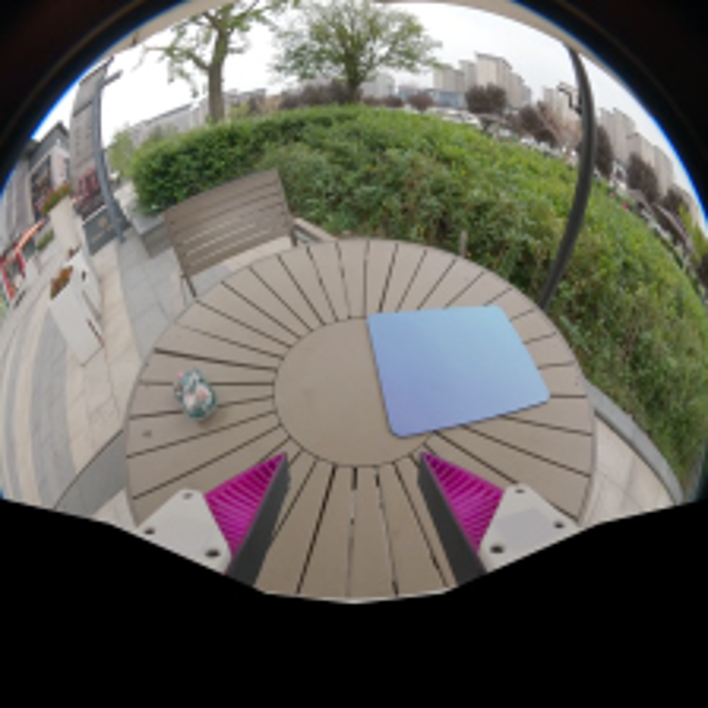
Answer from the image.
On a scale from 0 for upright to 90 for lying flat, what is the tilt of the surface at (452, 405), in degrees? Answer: 88 degrees
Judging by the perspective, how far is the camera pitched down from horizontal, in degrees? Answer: 51 degrees
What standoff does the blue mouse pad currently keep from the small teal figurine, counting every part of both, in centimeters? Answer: 23 cm
